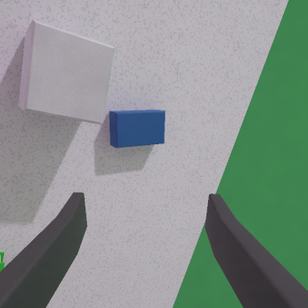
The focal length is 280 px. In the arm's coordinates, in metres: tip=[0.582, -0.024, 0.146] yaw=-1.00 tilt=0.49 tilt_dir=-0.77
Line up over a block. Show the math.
Block: pixel (136, 127)
Spot straight below the gripper: (101, 173)
Error right in the image ~ 0.021 m
Error up in the image ~ 0.033 m
Image right, in the arm's axes = (cos(yaw), sin(yaw)) = (cos(-1.00), sin(-1.00)) = (0.540, -0.841)
Image up, in the arm's axes = (-sin(yaw), cos(yaw)) = (0.841, 0.540)
Move = error right * image right + error up * image up = 0.021 * (0.540, -0.841) + 0.033 * (0.841, 0.540) = (0.039, 0.000) m
Target = tip + move = (0.582, -0.024) + (0.039, 0.000) = (0.621, -0.024) m
Distance to move = sqrt(0.039**2 + 0.000**2) = 0.039 m
Lined up already (within 0.02 m)? 0.039 >= 0.02, so no
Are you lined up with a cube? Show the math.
Cube: pixel (64, 73)
Spot straight below the gripper: (101, 173)
Error right in the image ~ -0.029 m
Error up in the image ~ 0.065 m
Image right, in the arm's axes = (cos(yaw), sin(yaw)) = (cos(-1.00), sin(-1.00)) = (0.540, -0.841)
Image up, in the arm's axes = (-sin(yaw), cos(yaw)) = (0.841, 0.540)
Move = error right * image right + error up * image up = -0.029 * (0.540, -0.841) + 0.065 * (0.841, 0.540) = (0.039, 0.059) m
Target = tip + move = (0.582, -0.024) + (0.039, 0.059) = (0.621, 0.035) m
Distance to move = sqrt(0.039**2 + 0.059**2) = 0.071 m
Lined up (within 0.02 m)? 0.071 >= 0.02, so no
